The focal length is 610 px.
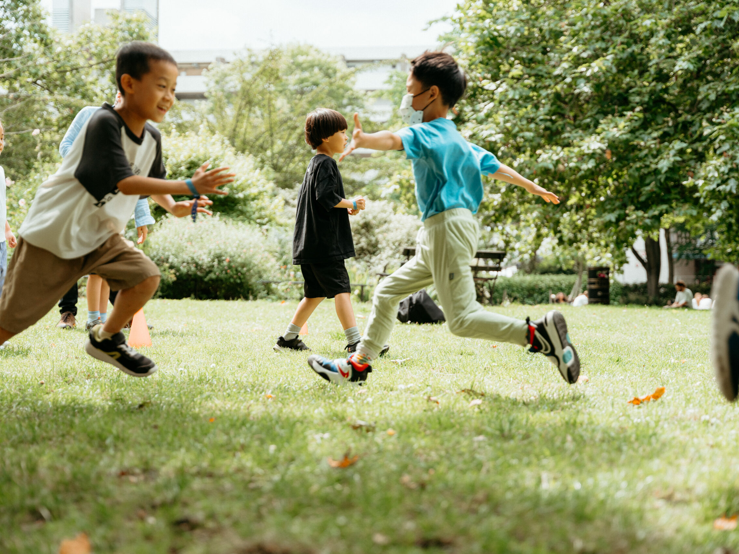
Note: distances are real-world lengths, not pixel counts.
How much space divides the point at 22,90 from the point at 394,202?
445 inches

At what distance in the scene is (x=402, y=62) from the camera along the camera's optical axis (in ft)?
174

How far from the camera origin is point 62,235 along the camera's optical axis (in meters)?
2.76

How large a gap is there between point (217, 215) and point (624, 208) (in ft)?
31.8

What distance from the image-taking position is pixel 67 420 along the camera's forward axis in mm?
2731

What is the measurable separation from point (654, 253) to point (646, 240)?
24.5 inches

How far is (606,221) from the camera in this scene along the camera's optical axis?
42.0 ft

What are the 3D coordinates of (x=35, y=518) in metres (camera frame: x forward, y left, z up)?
(1.77, 0.97, -0.70)

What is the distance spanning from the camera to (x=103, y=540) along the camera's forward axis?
1581mm

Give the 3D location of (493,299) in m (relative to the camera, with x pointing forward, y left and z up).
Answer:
(16.58, -3.33, -0.60)

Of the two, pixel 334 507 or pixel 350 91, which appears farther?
pixel 350 91

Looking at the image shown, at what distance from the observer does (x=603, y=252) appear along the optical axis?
18.3 meters

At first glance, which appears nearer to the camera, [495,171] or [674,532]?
[674,532]

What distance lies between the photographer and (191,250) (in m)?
13.7

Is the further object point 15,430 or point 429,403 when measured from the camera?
point 429,403

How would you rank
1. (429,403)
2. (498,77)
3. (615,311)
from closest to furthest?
(429,403)
(615,311)
(498,77)

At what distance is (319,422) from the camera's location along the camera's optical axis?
2.68m

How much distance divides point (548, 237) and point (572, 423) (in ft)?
51.3

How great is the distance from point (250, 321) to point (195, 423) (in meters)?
5.31

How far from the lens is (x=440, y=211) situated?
319 centimetres

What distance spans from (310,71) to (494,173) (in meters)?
32.5

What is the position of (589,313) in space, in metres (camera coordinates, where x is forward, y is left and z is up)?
(10.58, -3.78, -0.63)

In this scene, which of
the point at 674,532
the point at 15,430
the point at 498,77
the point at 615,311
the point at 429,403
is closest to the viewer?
the point at 674,532
